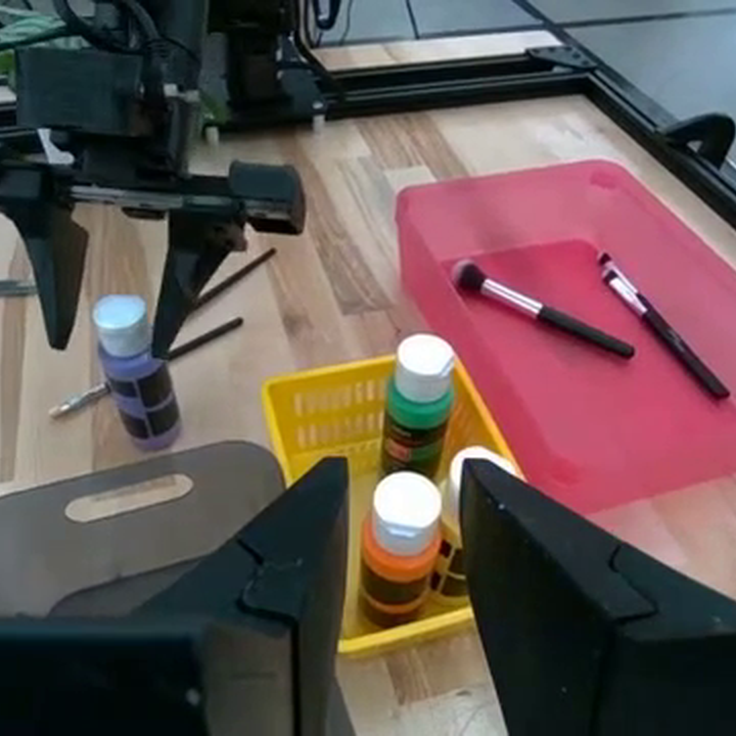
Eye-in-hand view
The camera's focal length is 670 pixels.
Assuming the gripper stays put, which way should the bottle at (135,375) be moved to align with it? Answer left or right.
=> right
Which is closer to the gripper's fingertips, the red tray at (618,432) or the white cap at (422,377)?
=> the white cap
